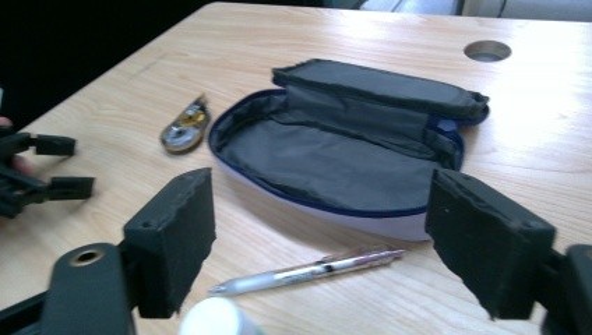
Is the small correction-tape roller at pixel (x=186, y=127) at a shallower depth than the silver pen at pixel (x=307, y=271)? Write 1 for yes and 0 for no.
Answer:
0
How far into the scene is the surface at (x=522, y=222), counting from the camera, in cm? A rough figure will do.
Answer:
6 cm
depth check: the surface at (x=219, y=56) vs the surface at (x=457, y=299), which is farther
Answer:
The surface at (x=219, y=56)
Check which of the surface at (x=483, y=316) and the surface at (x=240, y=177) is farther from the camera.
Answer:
The surface at (x=240, y=177)
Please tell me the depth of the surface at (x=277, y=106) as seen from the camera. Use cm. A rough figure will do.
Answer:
35 cm
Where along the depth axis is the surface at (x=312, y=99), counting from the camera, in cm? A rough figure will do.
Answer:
33 cm
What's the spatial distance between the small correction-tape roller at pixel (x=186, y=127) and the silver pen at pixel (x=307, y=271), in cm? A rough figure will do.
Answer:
23 cm
